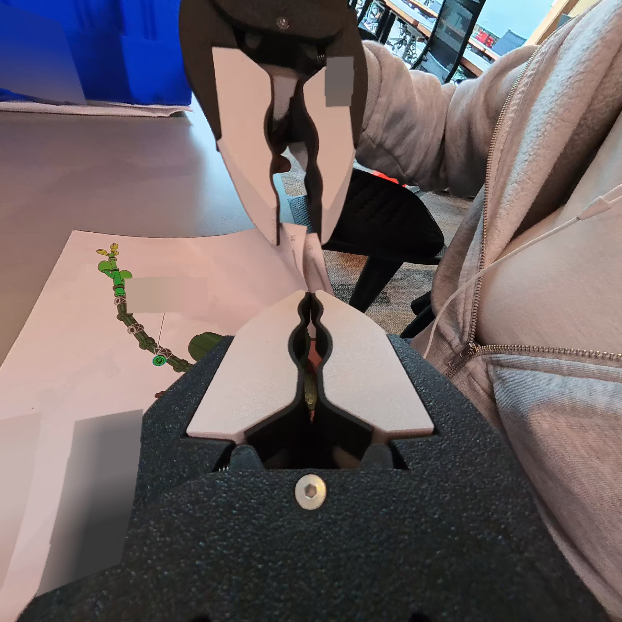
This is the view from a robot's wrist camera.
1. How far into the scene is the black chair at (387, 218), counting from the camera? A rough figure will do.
11 inches
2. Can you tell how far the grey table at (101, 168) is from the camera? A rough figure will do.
8 inches
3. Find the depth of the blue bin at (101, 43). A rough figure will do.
8 inches
